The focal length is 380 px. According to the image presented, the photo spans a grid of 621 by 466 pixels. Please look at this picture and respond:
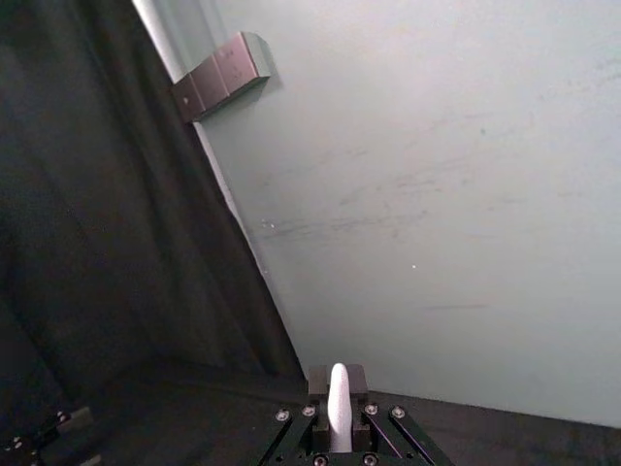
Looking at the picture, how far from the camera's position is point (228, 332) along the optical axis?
98.3cm

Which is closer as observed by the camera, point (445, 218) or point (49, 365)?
point (445, 218)

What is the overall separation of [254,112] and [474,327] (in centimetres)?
62.0

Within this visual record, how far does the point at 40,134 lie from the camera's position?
30.70 inches

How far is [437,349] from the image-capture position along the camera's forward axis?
0.78 meters

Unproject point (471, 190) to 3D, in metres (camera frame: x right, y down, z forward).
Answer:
(0.263, -0.070, 0.622)

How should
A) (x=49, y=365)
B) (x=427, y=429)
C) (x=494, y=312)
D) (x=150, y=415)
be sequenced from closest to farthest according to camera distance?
(x=427, y=429) < (x=150, y=415) < (x=494, y=312) < (x=49, y=365)

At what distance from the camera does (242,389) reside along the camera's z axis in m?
0.60

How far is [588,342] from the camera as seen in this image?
0.60m

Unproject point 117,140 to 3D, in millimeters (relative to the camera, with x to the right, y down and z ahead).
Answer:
(-433, -211, 857)

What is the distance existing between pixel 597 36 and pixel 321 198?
49.9cm

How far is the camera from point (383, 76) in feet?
2.08

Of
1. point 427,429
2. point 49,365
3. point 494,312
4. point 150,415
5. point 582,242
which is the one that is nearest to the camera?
point 427,429

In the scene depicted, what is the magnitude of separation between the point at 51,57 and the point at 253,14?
0.44 meters

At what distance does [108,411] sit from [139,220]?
40.3 centimetres

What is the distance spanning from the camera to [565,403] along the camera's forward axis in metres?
0.66

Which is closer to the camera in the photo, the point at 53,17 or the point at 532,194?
the point at 532,194

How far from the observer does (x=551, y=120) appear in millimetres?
525

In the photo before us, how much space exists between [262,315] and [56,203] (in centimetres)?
52.3

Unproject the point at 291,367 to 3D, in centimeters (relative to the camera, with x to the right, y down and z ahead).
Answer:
(-4.9, 35.7, 101.8)

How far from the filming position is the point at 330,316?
0.92 metres

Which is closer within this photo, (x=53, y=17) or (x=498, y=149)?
(x=498, y=149)

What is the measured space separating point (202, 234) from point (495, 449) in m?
0.76
